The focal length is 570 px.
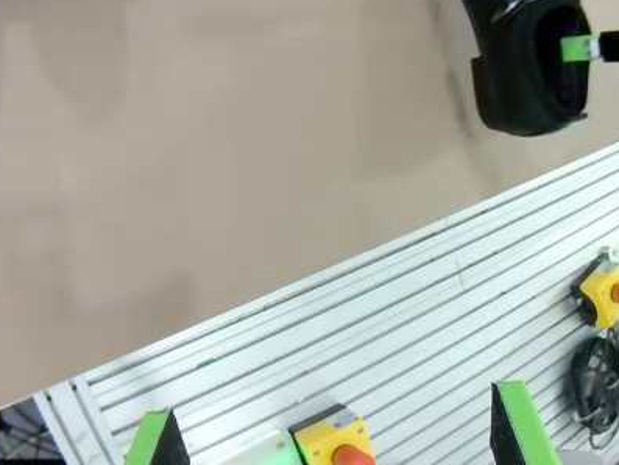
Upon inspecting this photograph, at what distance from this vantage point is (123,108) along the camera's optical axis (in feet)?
1.364

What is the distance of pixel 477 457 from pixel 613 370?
0.295 meters

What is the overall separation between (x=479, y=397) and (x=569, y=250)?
0.879 ft

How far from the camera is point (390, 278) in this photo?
679mm

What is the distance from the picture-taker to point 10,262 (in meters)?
0.386

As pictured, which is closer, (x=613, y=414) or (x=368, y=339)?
(x=368, y=339)

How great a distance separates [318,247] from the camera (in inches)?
19.15

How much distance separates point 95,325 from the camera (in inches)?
16.27

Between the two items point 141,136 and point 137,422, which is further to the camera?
point 137,422

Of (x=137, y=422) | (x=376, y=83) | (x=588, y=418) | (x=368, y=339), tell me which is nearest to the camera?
(x=376, y=83)

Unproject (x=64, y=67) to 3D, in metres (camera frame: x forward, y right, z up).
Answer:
(0.395, -0.188, 0.127)

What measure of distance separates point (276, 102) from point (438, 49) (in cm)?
18.3

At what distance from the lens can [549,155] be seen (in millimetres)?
598

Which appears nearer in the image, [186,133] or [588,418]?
[186,133]

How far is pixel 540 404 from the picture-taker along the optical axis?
0.798m

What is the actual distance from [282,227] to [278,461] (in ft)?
1.000

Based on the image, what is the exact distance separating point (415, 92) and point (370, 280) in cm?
24.2

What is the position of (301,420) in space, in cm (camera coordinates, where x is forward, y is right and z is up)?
(63.8, -1.0, -22.0)

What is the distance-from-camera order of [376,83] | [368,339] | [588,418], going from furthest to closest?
[588,418]
[368,339]
[376,83]

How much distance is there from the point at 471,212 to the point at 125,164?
1.542 feet

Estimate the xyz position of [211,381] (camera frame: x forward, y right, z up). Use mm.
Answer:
(595, -108, -161)

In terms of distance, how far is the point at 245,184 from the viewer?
45.8 cm

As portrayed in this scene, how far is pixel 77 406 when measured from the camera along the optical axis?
0.538m
